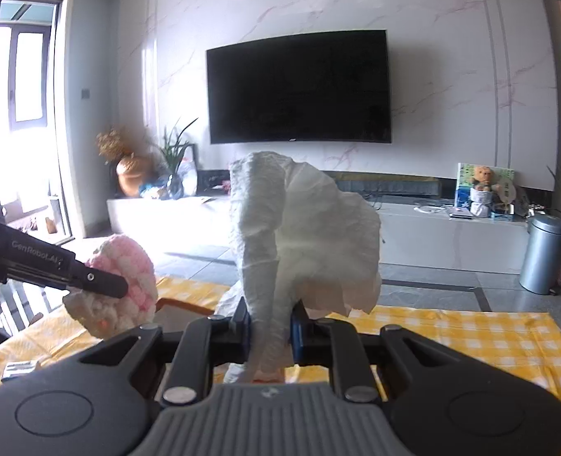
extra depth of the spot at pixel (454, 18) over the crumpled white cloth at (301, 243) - 1.21 metres
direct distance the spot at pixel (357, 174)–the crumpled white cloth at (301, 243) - 1.86 metres
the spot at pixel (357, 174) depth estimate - 1.89 metres
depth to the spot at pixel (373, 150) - 1.79 metres
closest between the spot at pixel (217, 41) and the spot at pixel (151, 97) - the spot at pixel (217, 41)
